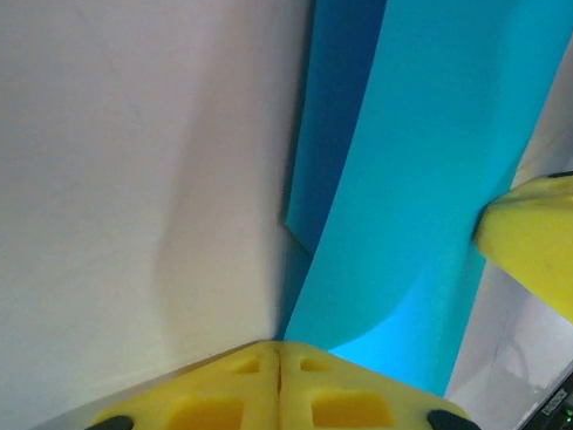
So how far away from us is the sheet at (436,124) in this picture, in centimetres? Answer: 10 centimetres
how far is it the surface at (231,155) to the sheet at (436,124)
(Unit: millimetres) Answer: 53 millimetres
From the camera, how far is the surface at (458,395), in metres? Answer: 0.21 metres
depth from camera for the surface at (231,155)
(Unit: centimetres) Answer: 7 centimetres
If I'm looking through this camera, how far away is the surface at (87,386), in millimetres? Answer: 68 millimetres
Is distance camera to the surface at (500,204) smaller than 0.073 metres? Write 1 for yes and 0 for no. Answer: 0
